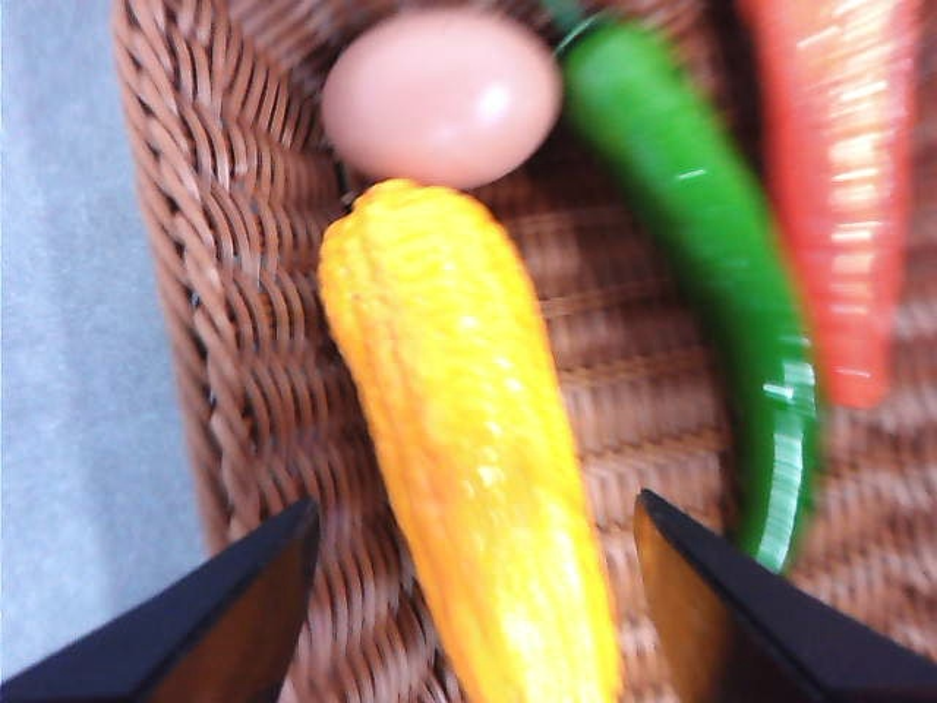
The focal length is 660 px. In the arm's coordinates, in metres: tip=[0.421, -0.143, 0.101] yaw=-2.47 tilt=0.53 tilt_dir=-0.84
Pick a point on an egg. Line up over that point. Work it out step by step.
Egg: pixel (441, 95)
Going straight down, the gripper lands at: (487, 506)
Offset right in the image ≈ -0.010 m
Offset up in the image ≈ 0.096 m
Image right, in the arm's axes = (cos(yaw), sin(yaw)) = (cos(-2.47), sin(-2.47)) = (-0.783, -0.622)
Image up, in the arm's axes = (-sin(yaw), cos(yaw)) = (0.622, -0.783)
Move = offset right × image right + offset up × image up = -0.010 × (-0.783, -0.622) + 0.096 × (0.622, -0.783) = (0.068, -0.069) m
New position = tip + move = (0.421, -0.143) + (0.068, -0.069) = (0.489, -0.212) m
Length of the move = √(0.068² + (-0.069)²) = 0.097 m
Lined up before the move (within 0.02 m)? 0.097 ≥ 0.02, so no
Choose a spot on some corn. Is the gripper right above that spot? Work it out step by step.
Corn: pixel (469, 588)
Going straight down, the gripper lands at: (487, 506)
Offset right in the image ≈ -0.004 m
Offset up in the image ≈ -0.018 m
Image right, in the arm's axes = (cos(yaw), sin(yaw)) = (cos(-2.47), sin(-2.47)) = (-0.783, -0.622)
Image up, in the arm's axes = (-sin(yaw), cos(yaw)) = (0.622, -0.783)
Move = offset right × image right + offset up × image up = -0.004 × (-0.783, -0.622) + (-0.018) × (0.622, -0.783) = (-0.008, 0.017) m
New position = tip + move = (0.421, -0.143) + (-0.008, 0.017) = (0.413, -0.126) m
Length of the move = √((-0.008)² + 0.017²) = 0.019 m
Lined up (within 0.02 m)? 0.019 < 0.02, so yes
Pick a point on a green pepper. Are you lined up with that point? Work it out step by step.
Green pepper: pixel (703, 249)
Going straight down, the gripper lands at: (487, 506)
Offset right in the image ≈ 0.055 m
Offset up in the image ≈ 0.061 m
Image right, in the arm's axes = (cos(yaw), sin(yaw)) = (cos(-2.47), sin(-2.47)) = (-0.783, -0.622)
Image up, in the arm's axes = (-sin(yaw), cos(yaw)) = (0.622, -0.783)
Move = offset right × image right + offset up × image up = 0.055 × (-0.783, -0.622) + 0.061 × (0.622, -0.783) = (-0.005, -0.082) m
New position = tip + move = (0.421, -0.143) + (-0.005, -0.082) = (0.416, -0.225) m
Length of the move = √((-0.005)² + (-0.082)²) = 0.082 m
Lined up (within 0.02 m)? 0.082 ≥ 0.02, so no
